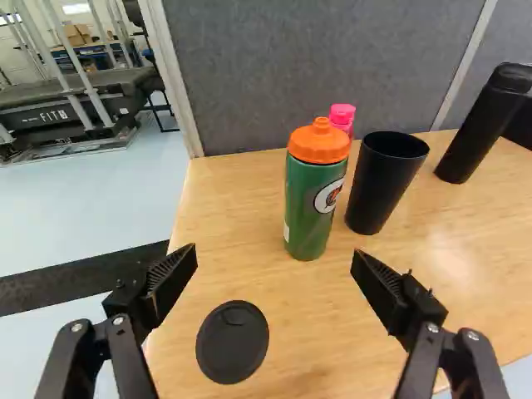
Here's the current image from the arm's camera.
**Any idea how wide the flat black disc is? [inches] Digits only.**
3.7

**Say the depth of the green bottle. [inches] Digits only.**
10.1

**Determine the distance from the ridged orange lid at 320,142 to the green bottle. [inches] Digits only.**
3.5

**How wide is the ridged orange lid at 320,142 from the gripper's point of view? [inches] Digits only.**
2.6

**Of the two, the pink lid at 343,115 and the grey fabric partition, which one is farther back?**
grey fabric partition

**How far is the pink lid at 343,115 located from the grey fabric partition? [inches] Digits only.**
9.9

